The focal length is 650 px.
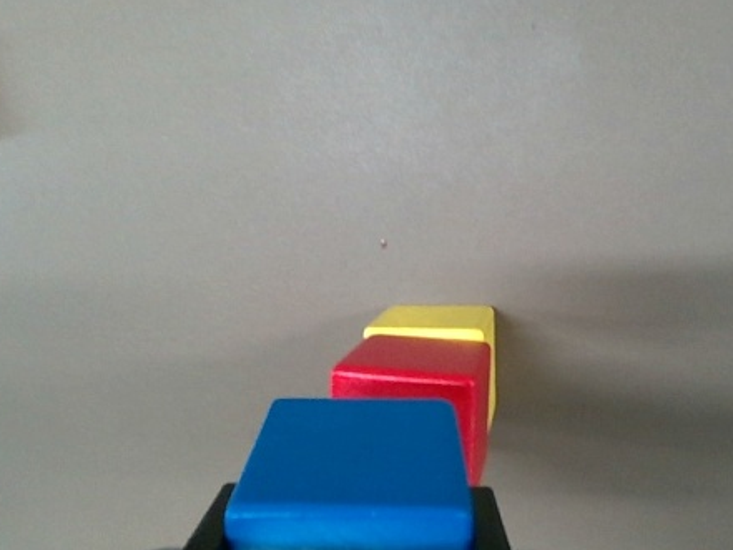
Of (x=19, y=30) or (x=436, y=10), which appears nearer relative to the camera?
(x=436, y=10)

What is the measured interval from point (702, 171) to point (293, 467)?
8.47 inches

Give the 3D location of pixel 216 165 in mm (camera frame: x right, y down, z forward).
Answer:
(-72, -53, 319)

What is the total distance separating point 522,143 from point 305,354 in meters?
0.145

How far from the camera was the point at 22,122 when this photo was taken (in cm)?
34.4

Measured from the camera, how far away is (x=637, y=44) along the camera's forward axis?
26.0cm

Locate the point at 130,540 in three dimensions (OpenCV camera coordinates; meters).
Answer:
(-0.134, 0.152, 0.370)

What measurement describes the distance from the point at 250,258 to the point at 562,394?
0.164 meters

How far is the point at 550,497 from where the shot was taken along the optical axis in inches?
11.83

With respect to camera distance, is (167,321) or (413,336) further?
(167,321)

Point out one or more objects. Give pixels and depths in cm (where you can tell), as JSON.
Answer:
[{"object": "yellow block", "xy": [434, 323], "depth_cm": 26.7}, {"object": "royal blue block", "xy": [353, 525], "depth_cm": 12.8}, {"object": "deep red block", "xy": [416, 387]}]

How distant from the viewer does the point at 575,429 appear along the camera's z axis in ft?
0.959

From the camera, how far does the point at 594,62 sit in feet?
0.873

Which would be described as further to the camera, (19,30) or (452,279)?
(19,30)

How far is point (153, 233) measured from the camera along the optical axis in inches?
13.15

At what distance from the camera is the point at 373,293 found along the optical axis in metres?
0.308

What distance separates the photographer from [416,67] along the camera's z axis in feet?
0.939

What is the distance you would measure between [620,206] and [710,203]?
3.6 centimetres
